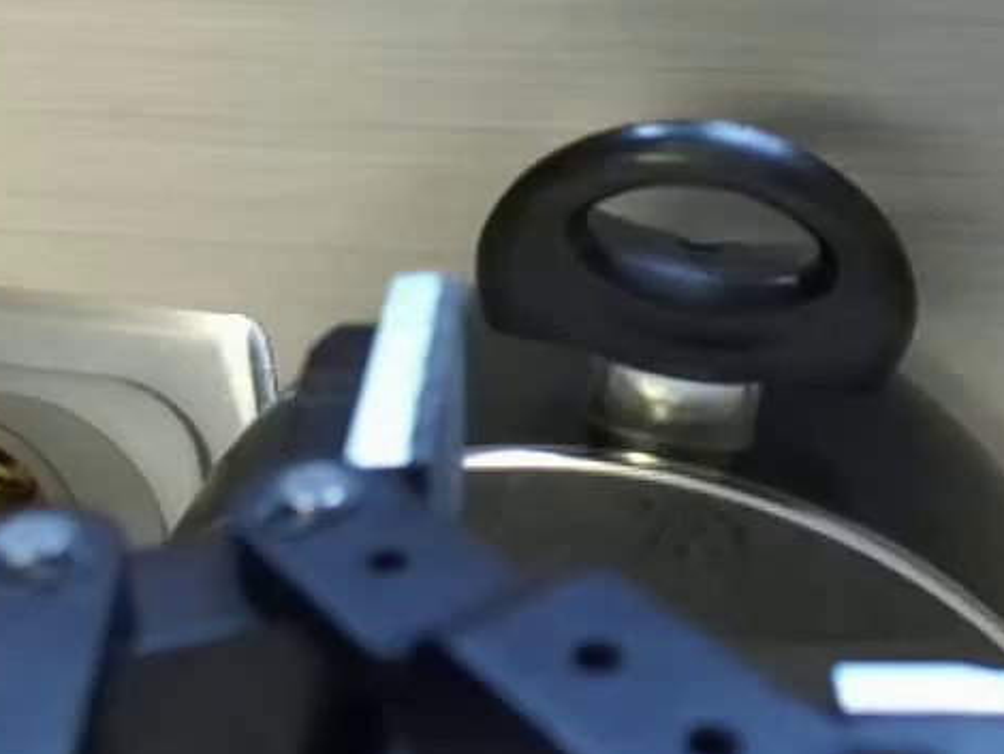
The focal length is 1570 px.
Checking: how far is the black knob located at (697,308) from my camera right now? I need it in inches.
11 inches
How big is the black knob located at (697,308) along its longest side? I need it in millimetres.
78 millimetres
